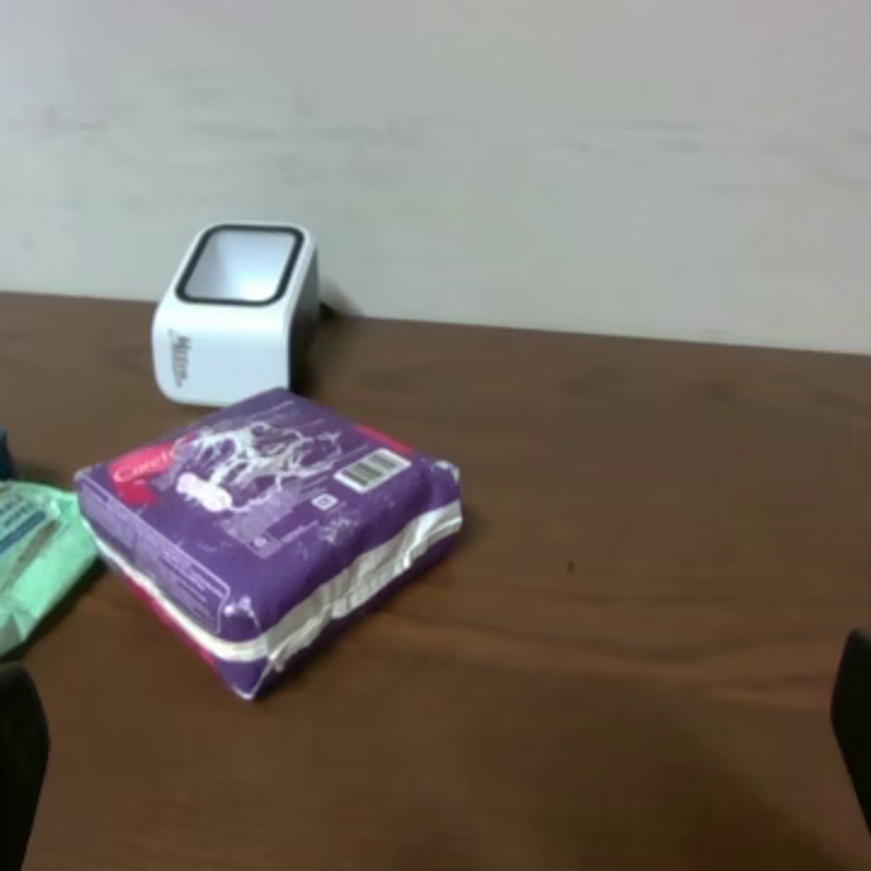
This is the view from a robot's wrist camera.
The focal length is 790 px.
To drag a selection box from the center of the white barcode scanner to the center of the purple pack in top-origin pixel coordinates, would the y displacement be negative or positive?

positive

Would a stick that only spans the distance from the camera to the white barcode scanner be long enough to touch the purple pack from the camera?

yes

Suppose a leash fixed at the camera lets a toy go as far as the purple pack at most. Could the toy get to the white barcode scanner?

no

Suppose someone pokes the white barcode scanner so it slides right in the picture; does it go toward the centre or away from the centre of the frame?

toward the centre

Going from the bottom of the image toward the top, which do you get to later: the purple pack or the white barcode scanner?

the white barcode scanner

